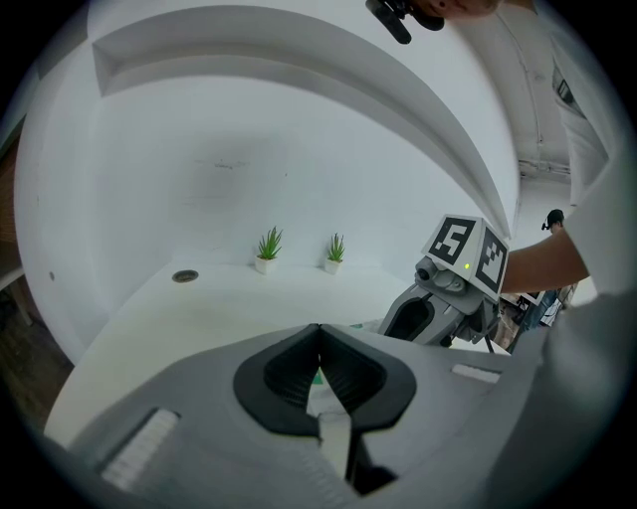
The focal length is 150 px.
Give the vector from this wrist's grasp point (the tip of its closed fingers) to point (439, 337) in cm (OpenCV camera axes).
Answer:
(11.2, 3.1, 0.4)

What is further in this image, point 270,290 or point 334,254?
point 334,254

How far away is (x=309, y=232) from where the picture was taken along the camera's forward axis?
478 mm

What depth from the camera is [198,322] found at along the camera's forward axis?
202 mm

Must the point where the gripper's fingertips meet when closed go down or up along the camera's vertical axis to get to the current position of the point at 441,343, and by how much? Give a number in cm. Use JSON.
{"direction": "down", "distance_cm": 4.0}

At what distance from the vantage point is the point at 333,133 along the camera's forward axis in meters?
0.402

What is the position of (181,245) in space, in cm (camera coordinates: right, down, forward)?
(-40.2, -2.3, 35.1)

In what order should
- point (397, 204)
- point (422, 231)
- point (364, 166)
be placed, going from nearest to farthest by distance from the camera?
point (364, 166) → point (397, 204) → point (422, 231)

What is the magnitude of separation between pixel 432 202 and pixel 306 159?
2.230 feet

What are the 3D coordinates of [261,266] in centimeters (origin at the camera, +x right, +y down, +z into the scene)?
(-16.1, 4.0, 40.6)

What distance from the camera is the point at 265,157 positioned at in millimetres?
365

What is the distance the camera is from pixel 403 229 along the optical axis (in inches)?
24.71

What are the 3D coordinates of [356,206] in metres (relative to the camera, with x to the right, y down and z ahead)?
(0.135, -0.165, 0.509)

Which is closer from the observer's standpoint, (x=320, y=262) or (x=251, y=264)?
(x=251, y=264)

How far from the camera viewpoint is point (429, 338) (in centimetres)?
12.0

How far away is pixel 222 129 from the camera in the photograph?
298 millimetres

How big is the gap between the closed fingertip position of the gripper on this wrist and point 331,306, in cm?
23.6

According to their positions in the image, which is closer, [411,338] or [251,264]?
[411,338]

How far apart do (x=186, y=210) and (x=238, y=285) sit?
26.5 centimetres

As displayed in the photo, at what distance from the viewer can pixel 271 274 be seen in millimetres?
417

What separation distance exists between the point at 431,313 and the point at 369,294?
0.917 feet

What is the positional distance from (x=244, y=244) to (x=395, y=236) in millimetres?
599

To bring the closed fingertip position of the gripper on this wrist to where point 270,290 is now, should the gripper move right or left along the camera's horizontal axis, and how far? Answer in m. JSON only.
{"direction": "left", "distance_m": 0.124}

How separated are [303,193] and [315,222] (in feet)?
0.321

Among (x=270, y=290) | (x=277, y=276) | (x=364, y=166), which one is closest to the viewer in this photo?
(x=270, y=290)

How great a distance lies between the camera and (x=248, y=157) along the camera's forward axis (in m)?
0.350

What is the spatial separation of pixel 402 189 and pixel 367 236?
0.261m
